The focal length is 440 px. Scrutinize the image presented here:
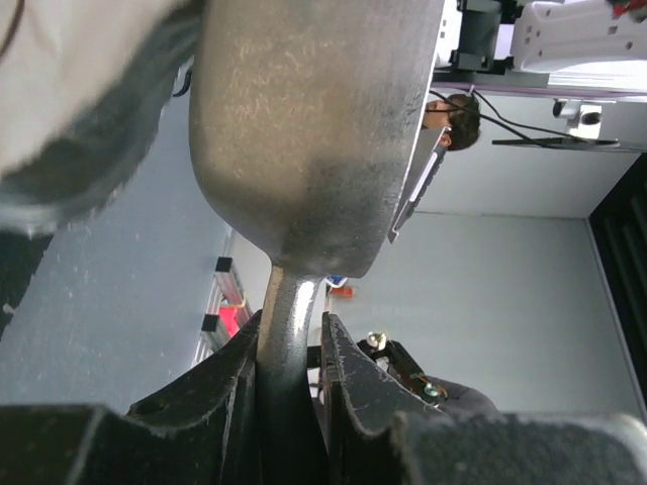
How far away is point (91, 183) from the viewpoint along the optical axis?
11.5 cm

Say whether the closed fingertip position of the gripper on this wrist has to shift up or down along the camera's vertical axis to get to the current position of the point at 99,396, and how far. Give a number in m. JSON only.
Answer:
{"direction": "down", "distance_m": 0.120}

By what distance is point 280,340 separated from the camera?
0.326 ft

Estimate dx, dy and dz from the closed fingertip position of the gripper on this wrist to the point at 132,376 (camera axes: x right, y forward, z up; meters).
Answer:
(-0.201, 0.325, -0.122)

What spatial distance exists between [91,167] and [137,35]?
0.037 metres

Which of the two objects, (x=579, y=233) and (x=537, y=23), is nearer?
(x=537, y=23)

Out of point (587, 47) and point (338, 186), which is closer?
point (338, 186)

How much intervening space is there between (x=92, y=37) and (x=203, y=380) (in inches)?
3.07

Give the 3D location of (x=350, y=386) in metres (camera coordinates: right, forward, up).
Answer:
(0.005, 0.082, -0.027)

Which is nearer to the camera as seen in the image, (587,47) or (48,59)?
(48,59)

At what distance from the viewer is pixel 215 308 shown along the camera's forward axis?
0.770 meters

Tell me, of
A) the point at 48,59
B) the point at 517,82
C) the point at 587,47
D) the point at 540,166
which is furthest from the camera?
the point at 540,166

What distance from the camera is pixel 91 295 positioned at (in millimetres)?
383

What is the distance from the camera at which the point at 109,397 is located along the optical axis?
425 mm

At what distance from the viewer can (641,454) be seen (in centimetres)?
3.2

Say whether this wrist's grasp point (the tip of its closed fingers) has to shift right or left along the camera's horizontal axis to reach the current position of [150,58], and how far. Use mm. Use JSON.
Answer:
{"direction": "left", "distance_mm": 31}

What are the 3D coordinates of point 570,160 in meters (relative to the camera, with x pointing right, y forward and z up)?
(1.730, 3.032, 0.576)

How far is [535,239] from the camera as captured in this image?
3475 millimetres

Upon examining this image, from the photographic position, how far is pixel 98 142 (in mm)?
108

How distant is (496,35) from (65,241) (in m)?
0.451

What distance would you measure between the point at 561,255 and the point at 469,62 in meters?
3.398

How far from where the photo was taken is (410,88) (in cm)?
7.7

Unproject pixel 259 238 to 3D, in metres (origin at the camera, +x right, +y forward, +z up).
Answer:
(-0.015, 0.099, 0.001)

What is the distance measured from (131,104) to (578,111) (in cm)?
81.6

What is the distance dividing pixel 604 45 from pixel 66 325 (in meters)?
0.498

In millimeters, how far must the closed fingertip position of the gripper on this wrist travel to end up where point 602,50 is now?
371

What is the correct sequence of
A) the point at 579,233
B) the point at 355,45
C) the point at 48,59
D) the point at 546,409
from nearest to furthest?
the point at 355,45, the point at 48,59, the point at 546,409, the point at 579,233
